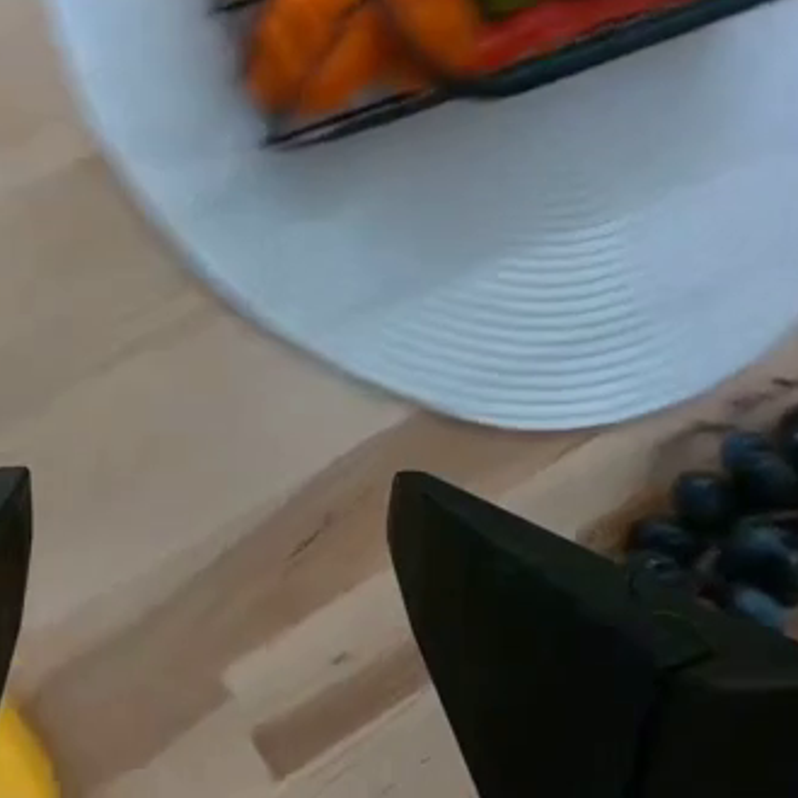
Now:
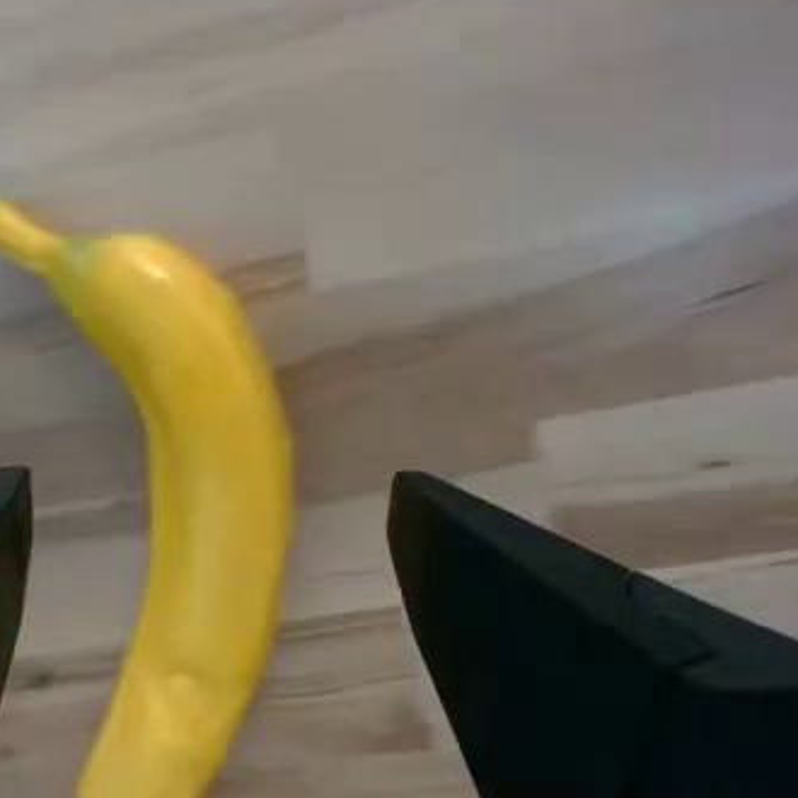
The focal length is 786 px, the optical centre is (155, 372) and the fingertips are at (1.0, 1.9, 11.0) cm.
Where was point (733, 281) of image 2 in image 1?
[305, 534]
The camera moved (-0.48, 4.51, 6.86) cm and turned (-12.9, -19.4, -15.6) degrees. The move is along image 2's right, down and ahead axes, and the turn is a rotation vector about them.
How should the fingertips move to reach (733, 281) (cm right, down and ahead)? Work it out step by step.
Match in image 1: (305, 534)
Lens distortion: small
Corrected for the turn = (305, 534) rotated by (12.9, 19.4, 15.6) degrees = (569, 440)
Disparity in x = 569 - 733 = -164 px
Pixels from centre = 569 - 155 = 414 px
Depth = (focal length · move right - pixels from centre · move ahead) / disparity = (786 · (-0.48) - 414 · 6.86) / (-164) = (-377.28 - 2840.04) / (-164) = -3217.32 / (-164) = 19.6 cm
Right of the camera ≈ 14.6 cm
Down from the camera ≈ -2.3 cm
Offset = (right, down, depth) - fingertips = (14.6, -2.3, 19.6) - (1.0, 1.9, 11.0) = (13.6, -4.2, 8.6) cm
Between the fingers? no
